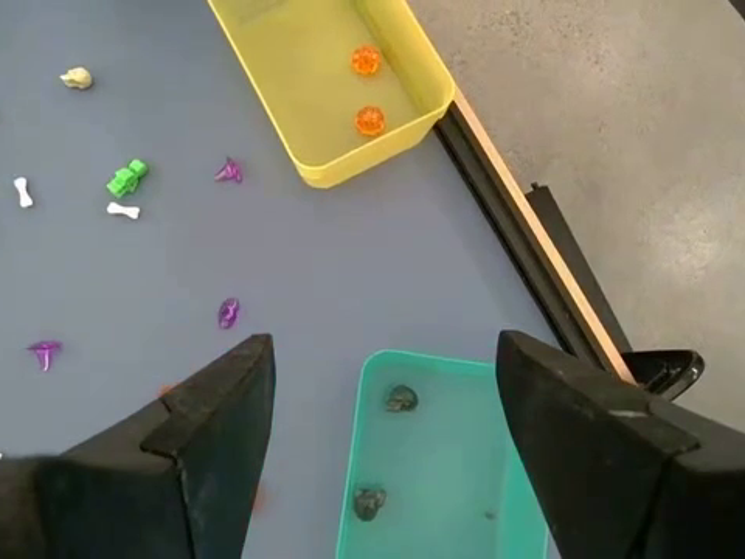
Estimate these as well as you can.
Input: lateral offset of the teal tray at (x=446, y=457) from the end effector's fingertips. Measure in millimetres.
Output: 71 millimetres right, roughly.
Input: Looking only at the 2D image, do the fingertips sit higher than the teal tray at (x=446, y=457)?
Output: Yes.
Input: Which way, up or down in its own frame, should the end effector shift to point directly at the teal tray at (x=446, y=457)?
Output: Go down.
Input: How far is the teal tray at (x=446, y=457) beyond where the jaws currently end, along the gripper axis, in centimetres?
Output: 20.8 centimetres.
